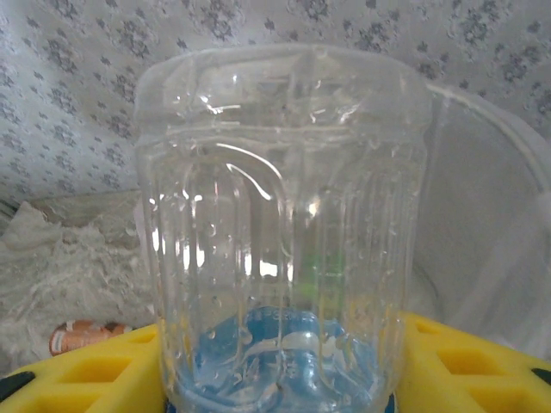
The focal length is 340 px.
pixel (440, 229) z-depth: 35.2cm
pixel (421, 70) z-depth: 42.8cm
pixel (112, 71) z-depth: 46.7cm
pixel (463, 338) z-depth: 7.5cm
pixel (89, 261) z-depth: 62.6cm
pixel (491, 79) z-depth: 42.9cm
